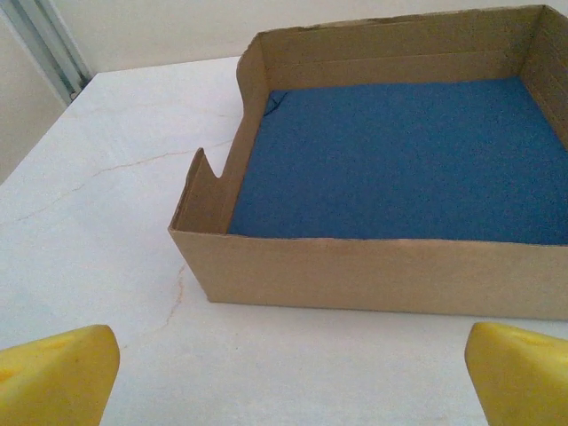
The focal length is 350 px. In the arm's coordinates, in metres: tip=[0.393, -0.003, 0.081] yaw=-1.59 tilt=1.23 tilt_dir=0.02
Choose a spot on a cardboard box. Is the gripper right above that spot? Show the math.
Cardboard box: pixel (373, 267)
Going straight down, the gripper lands at: (309, 413)
Offset right in the picture ~ 0.029 m
Offset up in the picture ~ 0.039 m
Picture right, in the arm's axes = (cos(yaw), sin(yaw)) = (cos(-1.59), sin(-1.59)) = (-0.019, -1.000)
Picture up, in the arm's axes = (-sin(yaw), cos(yaw)) = (1.000, -0.019)
Move = offset right * picture right + offset up * picture up = 0.029 * (-0.019, -1.000) + 0.039 * (1.000, -0.019) = (0.038, -0.030) m
New position = tip + move = (0.393, -0.003) + (0.038, -0.030) = (0.431, -0.033) m
Length of the move = sqrt(0.038**2 + (-0.030)**2) = 0.048 m
Lined up (within 0.02 m)? 0.048 >= 0.02, so no
